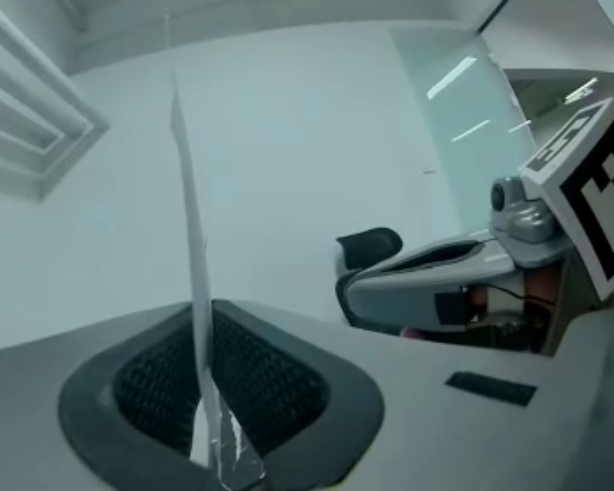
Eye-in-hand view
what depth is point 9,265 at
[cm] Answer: 86.0 centimetres
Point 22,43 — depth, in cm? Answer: 40.3 centimetres
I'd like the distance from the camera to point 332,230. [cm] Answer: 147.7 centimetres
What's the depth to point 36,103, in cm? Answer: 73.3 centimetres
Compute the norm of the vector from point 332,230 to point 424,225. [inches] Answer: 21.5 inches
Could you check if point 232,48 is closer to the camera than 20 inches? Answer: No
